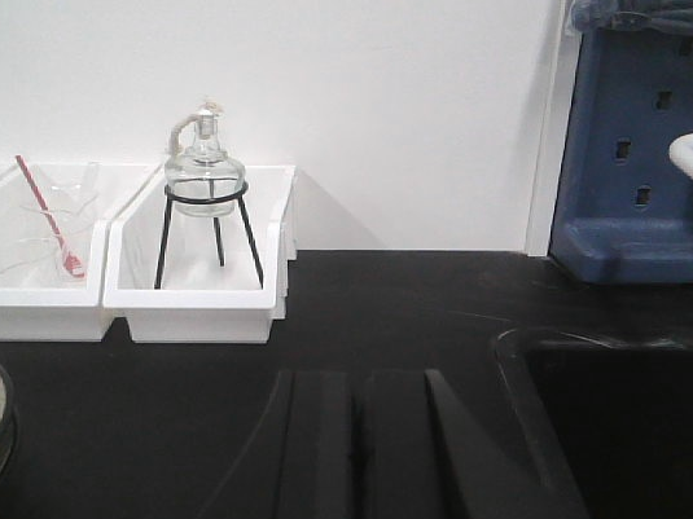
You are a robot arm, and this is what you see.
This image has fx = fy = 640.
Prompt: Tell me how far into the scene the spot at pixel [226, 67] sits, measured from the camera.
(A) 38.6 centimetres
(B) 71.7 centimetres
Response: (B)

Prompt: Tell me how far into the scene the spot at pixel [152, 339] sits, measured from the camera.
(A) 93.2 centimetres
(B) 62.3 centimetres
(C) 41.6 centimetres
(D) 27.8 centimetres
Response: (B)

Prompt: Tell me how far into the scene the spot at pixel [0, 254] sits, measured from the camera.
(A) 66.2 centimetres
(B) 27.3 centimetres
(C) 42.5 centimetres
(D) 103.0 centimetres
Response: (A)

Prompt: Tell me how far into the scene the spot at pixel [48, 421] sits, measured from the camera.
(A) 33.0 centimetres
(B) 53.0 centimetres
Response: (B)

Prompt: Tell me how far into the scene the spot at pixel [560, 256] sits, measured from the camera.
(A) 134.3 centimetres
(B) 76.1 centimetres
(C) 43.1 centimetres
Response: (B)

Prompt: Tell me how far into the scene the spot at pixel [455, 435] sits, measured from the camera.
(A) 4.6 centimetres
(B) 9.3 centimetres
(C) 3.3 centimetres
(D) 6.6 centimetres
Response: (B)

